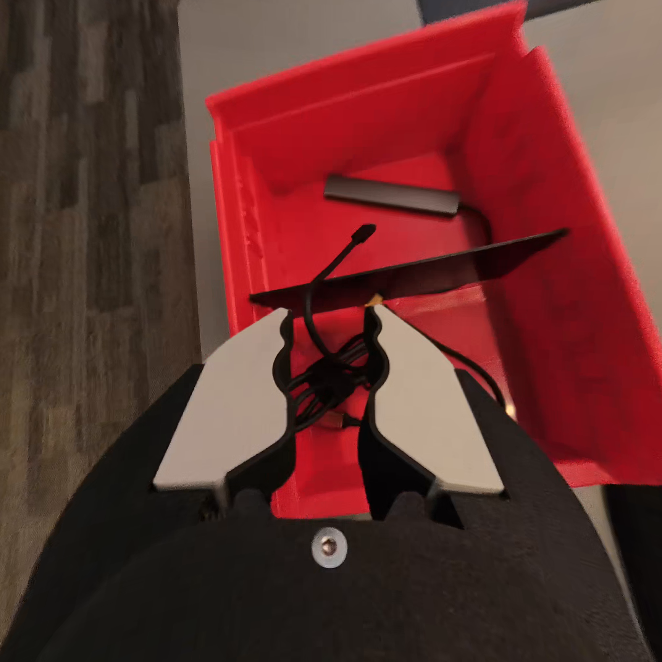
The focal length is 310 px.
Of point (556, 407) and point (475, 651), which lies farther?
point (556, 407)

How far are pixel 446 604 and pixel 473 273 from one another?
8.97 inches

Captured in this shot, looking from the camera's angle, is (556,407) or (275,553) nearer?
(275,553)

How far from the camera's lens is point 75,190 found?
1.316 m

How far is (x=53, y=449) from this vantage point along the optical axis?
112.1 centimetres

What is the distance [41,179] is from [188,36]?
1522 mm

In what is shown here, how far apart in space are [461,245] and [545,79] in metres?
0.116

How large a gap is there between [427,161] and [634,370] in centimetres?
23.2

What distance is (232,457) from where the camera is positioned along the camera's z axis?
6.7 cm

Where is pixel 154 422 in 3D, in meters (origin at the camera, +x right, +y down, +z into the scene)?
(-0.043, 0.022, 0.075)

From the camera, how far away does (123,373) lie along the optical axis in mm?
1123

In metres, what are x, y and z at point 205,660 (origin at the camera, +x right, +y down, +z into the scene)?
(-0.016, 0.041, 0.039)

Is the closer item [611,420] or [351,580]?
[351,580]

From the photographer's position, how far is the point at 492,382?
24.2 cm

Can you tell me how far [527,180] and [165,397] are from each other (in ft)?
0.815

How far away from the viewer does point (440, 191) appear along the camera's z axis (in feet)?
0.892

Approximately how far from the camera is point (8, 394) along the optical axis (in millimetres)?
1193

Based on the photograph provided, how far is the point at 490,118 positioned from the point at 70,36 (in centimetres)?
225.7

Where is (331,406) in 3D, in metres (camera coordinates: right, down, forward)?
(0.000, 0.049, 0.199)

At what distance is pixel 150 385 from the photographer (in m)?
1.098

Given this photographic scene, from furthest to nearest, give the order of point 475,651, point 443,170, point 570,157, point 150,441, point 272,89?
point 443,170 → point 272,89 → point 570,157 → point 150,441 → point 475,651

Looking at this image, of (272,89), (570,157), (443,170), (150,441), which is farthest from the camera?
(443,170)

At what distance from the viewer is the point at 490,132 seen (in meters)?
0.237
